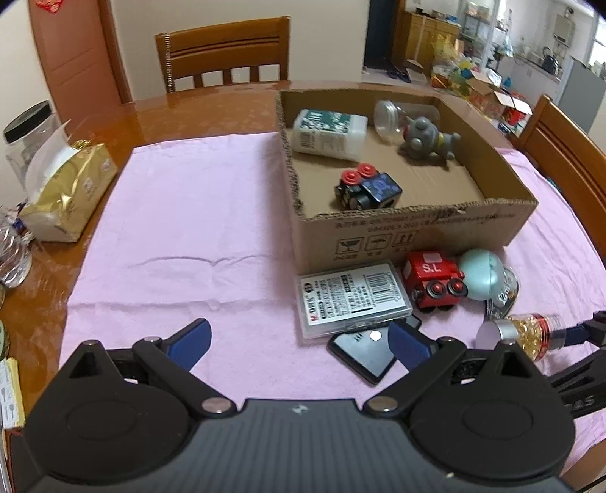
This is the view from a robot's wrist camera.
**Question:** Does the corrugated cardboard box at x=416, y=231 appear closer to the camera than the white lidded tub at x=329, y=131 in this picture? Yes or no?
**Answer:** Yes

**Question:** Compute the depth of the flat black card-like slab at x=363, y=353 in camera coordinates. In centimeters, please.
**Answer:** Estimated at 19.7 centimeters.

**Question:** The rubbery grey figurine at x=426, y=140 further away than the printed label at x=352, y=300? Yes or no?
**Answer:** Yes

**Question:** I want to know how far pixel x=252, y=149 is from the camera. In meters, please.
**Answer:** Maybe 0.355 meters.

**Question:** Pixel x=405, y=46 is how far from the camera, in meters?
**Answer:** Estimated at 2.681 meters.

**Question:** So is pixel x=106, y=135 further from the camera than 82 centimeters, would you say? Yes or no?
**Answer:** No

